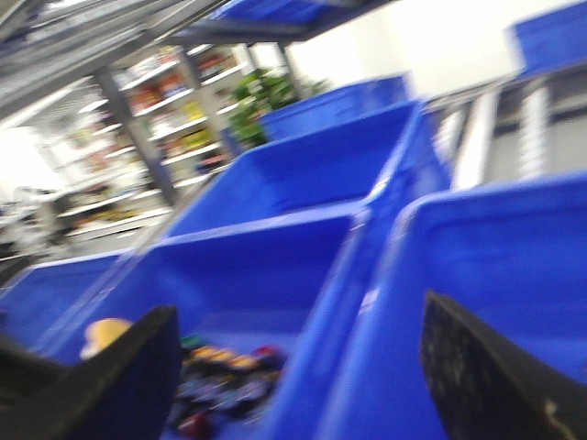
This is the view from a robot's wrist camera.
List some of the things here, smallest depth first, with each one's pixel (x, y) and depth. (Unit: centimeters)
blue plastic bin: [515, 256], 46.0 cm
black and red item: [218, 386], 60.0 cm
yellow object: [222, 356], 64.0 cm
yellow object: [205, 352], 66.2 cm
blue plastic bin: [241, 292], 73.0 cm
blue plastic bin: [379, 159], 82.6 cm
blue plastic bin: [37, 298], 103.8 cm
blue plastic bin: [551, 41], 122.9 cm
blue plastic bin: [343, 104], 152.1 cm

